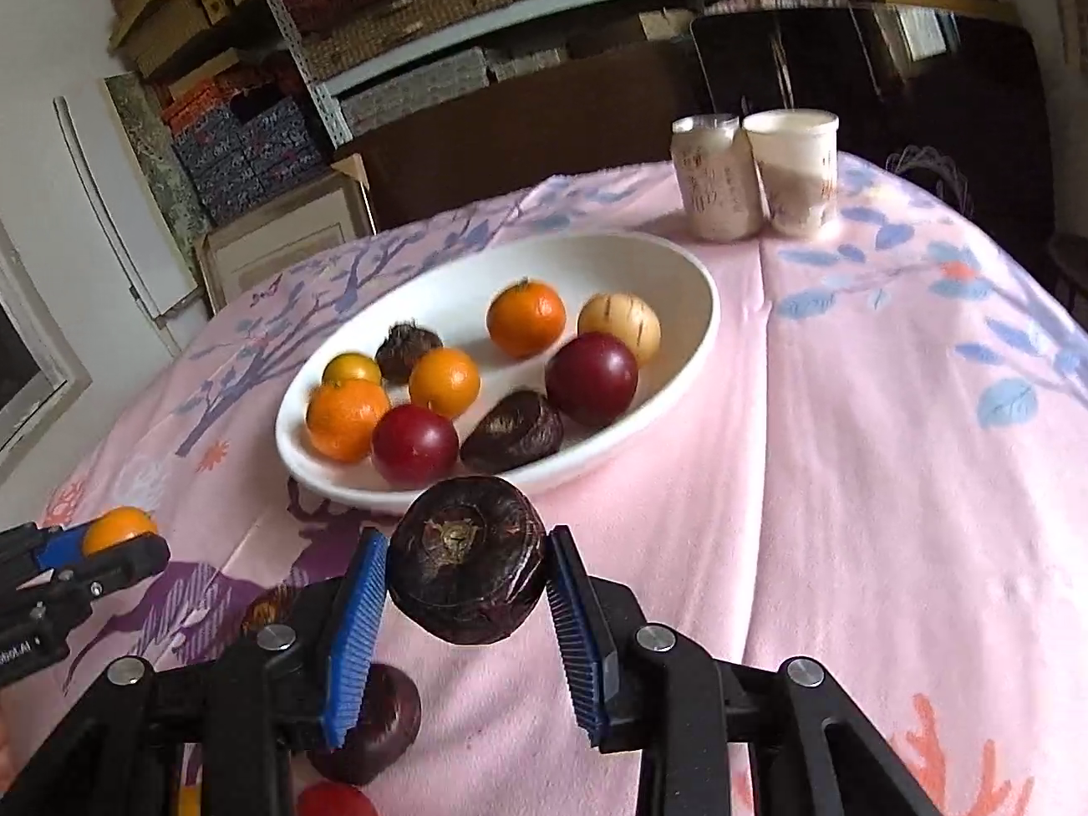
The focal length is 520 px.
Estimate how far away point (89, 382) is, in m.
1.17
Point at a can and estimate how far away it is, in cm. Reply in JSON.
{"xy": [713, 152], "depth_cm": 30.1}
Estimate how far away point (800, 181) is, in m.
0.27
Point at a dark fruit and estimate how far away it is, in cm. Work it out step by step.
Pixel: (466, 548)
Endpoints: (466, 476), (466, 644)
Size in the image = 644 - 476 = 168 px
True size ~ 4.1 cm
Depth = focal length * true size / size in the image = 520 * 4.1 / 168 = 12.7 cm
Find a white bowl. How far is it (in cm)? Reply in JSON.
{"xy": [448, 299], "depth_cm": 37.9}
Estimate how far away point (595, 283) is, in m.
0.33
